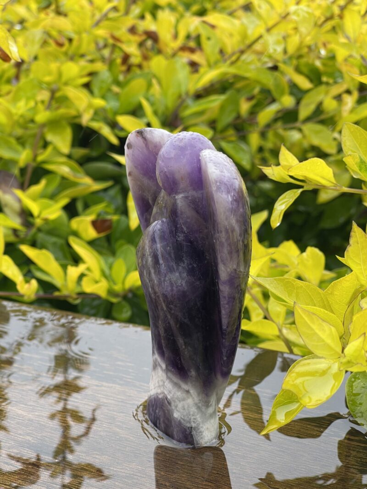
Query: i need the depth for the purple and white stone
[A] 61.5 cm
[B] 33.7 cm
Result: B
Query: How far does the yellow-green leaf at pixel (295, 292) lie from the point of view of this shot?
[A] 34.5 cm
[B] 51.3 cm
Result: A
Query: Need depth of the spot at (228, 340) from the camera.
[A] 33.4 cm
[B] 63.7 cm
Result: A
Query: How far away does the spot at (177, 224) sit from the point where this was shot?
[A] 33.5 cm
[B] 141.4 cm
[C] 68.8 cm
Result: A
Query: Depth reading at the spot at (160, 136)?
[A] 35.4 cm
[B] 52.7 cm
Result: A
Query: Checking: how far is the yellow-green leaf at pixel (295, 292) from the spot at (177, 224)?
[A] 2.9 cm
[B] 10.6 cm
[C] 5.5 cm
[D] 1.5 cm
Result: C
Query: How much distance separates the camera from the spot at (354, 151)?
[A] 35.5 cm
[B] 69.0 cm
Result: A
